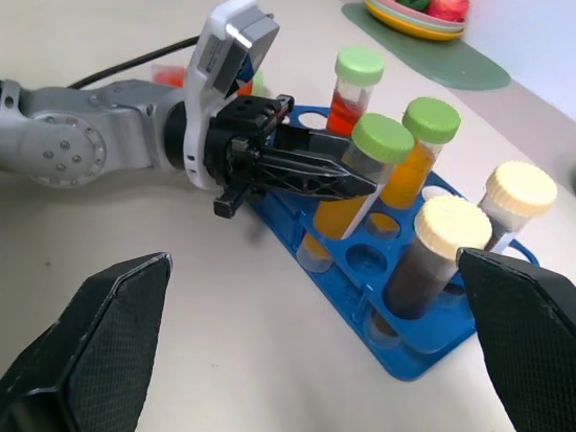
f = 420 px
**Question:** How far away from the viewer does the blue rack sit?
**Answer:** Depth: 278 mm.

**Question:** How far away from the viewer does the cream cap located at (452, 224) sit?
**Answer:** Depth: 207 mm.

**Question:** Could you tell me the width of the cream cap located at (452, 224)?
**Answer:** I'd say 35 mm.

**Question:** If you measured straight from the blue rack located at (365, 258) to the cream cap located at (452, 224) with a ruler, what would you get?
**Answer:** It comes to 80 mm.

